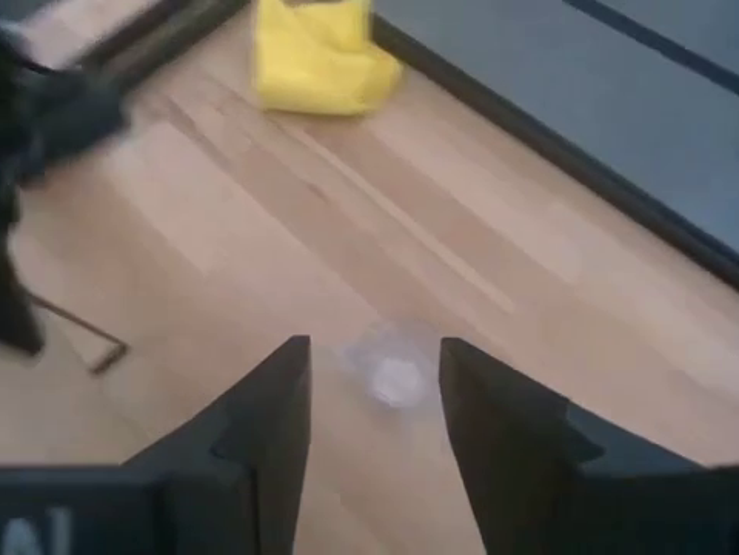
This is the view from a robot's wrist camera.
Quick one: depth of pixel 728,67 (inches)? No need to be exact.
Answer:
~68 in
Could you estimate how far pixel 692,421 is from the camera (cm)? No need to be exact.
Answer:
~44 cm
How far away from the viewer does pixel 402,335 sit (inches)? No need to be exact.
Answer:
~18 in
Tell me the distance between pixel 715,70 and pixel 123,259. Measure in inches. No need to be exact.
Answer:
~80 in
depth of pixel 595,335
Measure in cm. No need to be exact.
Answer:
~47 cm
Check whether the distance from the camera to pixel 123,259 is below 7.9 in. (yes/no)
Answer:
no
